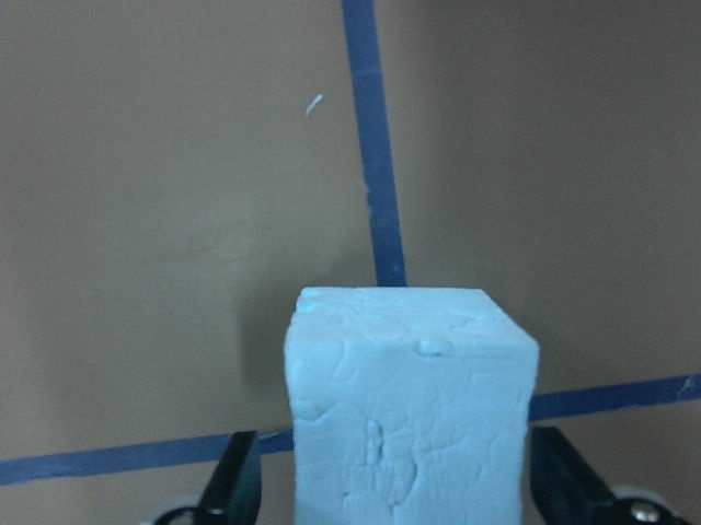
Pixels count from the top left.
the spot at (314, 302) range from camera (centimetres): 15.0
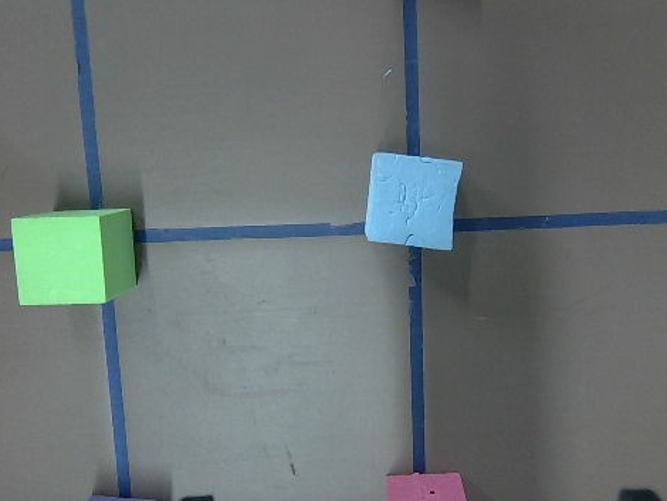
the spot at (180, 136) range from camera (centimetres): 50.0
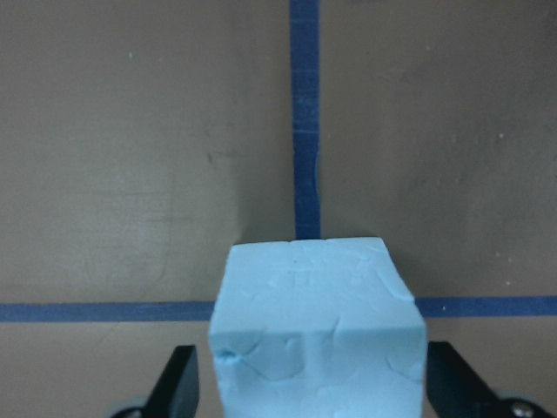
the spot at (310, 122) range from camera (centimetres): 14.8
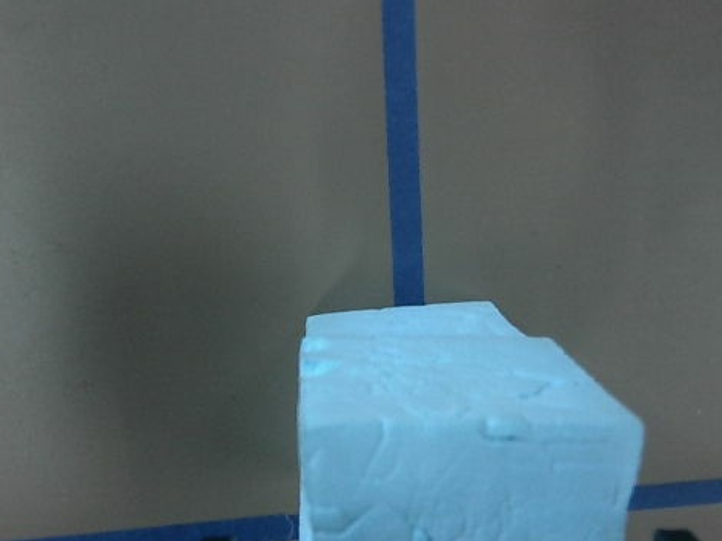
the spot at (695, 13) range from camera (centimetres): 22.0
